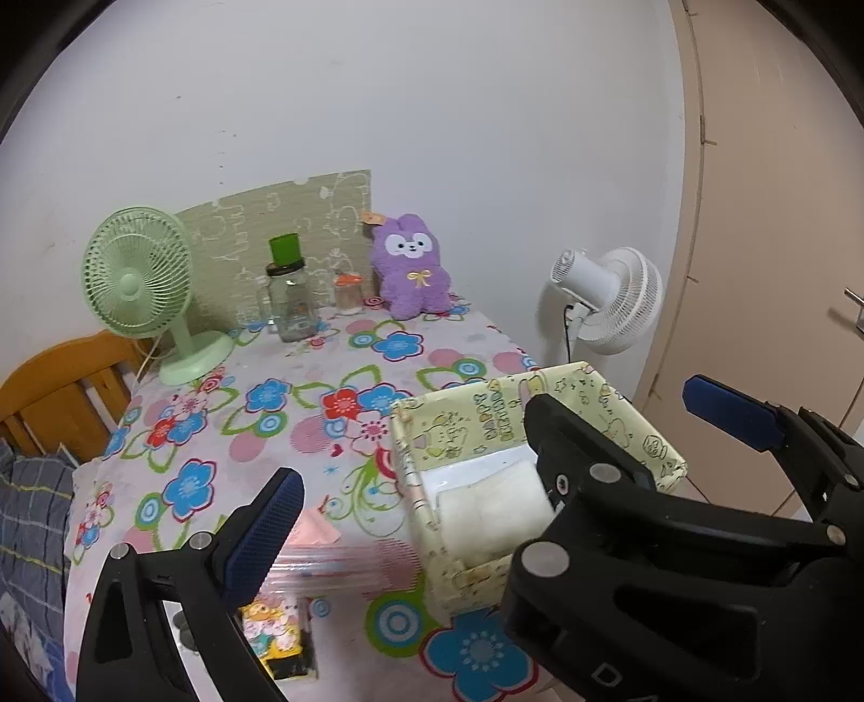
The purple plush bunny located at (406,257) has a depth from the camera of 58.5 centimeters.
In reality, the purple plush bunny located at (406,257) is 12.0 centimeters wide.
